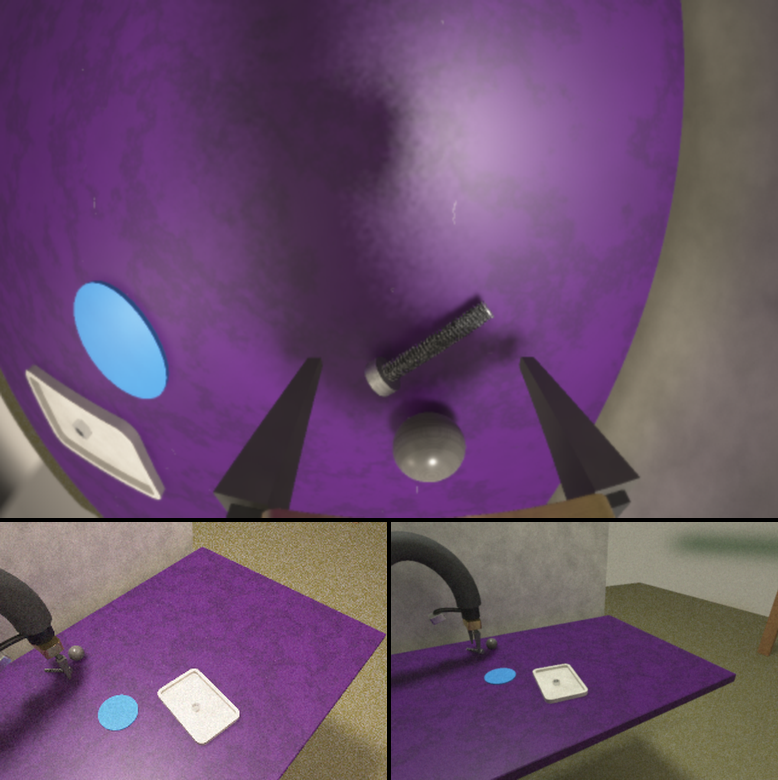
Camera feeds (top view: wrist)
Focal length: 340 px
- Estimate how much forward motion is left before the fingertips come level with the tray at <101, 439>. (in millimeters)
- Roughly 11 millimeters
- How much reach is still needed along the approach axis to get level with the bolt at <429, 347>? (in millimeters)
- Roughly 5 millimeters
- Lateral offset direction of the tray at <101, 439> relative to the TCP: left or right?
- Left
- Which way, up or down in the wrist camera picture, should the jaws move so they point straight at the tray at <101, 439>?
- Down
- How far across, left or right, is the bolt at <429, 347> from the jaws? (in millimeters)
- Right by 3 millimeters
